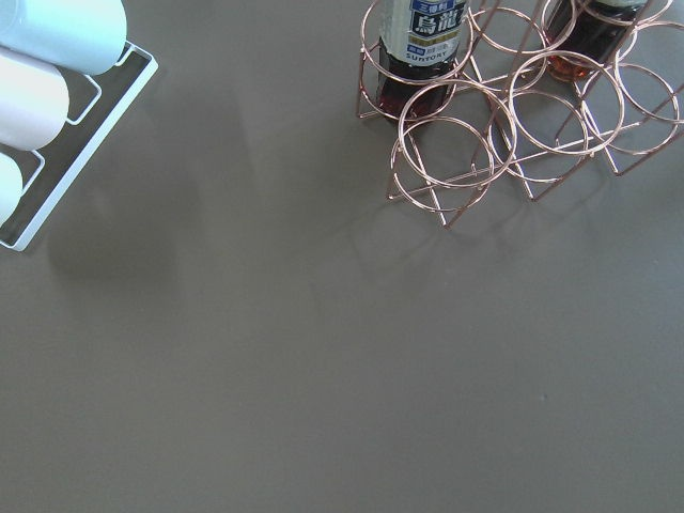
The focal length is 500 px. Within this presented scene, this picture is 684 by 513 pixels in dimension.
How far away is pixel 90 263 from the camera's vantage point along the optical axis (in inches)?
18.09

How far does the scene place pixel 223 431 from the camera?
431 millimetres

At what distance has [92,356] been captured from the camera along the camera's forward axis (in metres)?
0.44

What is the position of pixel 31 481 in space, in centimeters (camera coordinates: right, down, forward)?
(-26.5, 18.9, 42.1)

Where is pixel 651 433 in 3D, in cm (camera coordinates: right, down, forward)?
(27.1, 15.3, 43.5)

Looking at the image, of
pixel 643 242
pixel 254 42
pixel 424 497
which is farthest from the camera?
pixel 254 42

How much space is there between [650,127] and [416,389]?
350 mm

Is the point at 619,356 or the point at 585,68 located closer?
the point at 619,356

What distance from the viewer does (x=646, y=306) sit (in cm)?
45.7

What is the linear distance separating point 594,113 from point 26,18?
49.8 centimetres

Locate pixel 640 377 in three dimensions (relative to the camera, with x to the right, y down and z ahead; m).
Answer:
(0.267, 0.106, 0.444)

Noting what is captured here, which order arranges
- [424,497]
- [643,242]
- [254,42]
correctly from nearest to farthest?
[424,497] → [643,242] → [254,42]

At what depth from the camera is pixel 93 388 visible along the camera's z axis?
17.20 inches

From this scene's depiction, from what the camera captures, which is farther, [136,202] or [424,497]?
[136,202]

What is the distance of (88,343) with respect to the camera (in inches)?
17.51

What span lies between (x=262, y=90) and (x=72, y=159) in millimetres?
195

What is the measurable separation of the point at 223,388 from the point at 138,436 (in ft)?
0.27

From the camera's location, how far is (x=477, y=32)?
1.589 feet

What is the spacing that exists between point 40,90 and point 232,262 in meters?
0.20

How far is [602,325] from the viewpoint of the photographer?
454 mm

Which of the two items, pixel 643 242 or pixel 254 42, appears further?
pixel 254 42

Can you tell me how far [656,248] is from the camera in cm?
46.9

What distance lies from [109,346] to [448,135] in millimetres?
374
